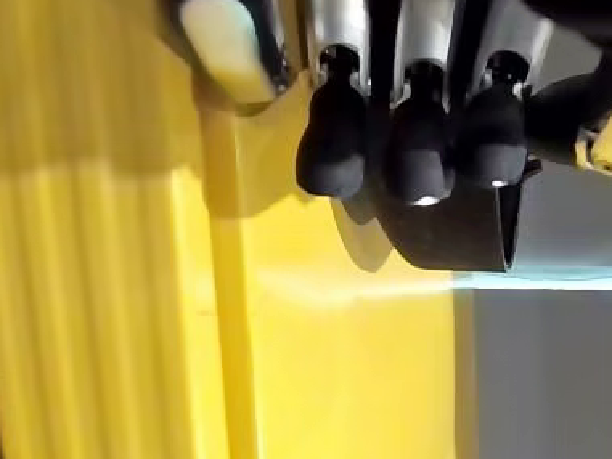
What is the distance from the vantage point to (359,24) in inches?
3.71

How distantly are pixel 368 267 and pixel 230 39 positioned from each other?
11.1cm

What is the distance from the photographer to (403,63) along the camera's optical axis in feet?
0.322

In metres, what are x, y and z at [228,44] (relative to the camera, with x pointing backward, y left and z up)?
(-0.090, 0.013, 0.032)

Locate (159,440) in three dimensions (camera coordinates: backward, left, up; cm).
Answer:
(-10.9, 2.9, -4.3)

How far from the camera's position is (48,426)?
0.118 m

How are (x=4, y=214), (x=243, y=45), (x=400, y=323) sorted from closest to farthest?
1. (x=243, y=45)
2. (x=4, y=214)
3. (x=400, y=323)

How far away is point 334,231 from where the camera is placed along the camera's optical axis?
6.07 inches

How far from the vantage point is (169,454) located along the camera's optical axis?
10.8 centimetres

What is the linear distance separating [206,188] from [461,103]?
5.6cm

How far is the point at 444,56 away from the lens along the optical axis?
9.6 centimetres

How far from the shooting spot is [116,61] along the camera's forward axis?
4.02 inches

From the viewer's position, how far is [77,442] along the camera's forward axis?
0.117m

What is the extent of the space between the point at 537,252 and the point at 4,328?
2.396 ft

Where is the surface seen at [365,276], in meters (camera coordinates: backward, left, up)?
(-0.179, -0.022, -0.017)

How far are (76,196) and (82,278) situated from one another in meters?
0.017

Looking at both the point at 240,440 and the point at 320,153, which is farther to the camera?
the point at 240,440

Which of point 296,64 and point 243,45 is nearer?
point 243,45

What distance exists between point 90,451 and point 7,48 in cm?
8.4

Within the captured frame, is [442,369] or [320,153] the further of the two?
[442,369]

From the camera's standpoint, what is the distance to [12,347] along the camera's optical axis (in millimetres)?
117

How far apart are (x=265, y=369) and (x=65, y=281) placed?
0.149ft

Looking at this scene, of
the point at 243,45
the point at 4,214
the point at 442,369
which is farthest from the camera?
the point at 442,369
